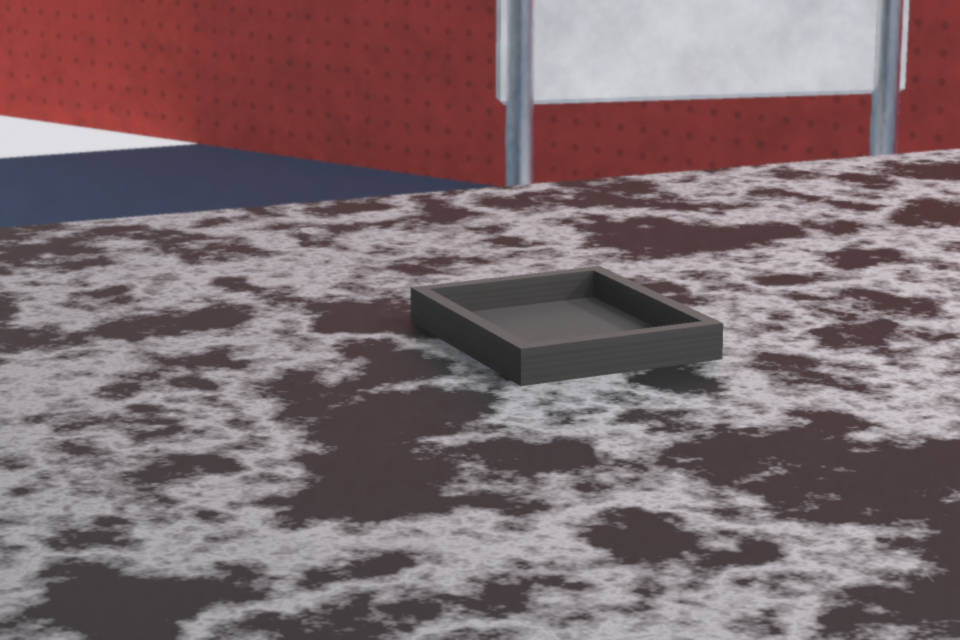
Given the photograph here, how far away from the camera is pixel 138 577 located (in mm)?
722

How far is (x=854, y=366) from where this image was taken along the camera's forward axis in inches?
37.00

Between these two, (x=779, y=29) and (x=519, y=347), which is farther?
(x=779, y=29)

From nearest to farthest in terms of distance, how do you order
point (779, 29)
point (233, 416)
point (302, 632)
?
1. point (302, 632)
2. point (233, 416)
3. point (779, 29)

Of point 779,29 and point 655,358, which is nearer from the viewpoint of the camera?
point 655,358

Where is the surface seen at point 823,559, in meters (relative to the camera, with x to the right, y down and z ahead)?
(0.103, 0.072, 0.739)

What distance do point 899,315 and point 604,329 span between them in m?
0.128

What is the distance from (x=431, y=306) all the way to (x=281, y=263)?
0.137 metres

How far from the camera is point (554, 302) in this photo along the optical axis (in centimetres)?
102.0

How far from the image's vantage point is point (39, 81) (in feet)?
18.776

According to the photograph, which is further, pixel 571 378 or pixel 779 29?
pixel 779 29

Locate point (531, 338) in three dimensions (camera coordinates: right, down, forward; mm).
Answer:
(20, 7, 966)

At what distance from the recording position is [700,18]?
2442mm

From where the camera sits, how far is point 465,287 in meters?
1.002

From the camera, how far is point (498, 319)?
0.993 meters

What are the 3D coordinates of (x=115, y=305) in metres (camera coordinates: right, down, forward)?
(-0.152, -0.006, 1.025)

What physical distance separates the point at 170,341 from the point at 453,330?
0.112 m

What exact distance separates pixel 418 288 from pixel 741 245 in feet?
0.660

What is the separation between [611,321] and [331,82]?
4298mm

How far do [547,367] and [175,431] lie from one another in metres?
0.145

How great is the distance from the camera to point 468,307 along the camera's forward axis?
3.295ft

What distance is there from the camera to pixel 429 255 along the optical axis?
1.112 meters

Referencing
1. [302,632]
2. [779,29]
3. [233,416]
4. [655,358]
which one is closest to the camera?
[302,632]
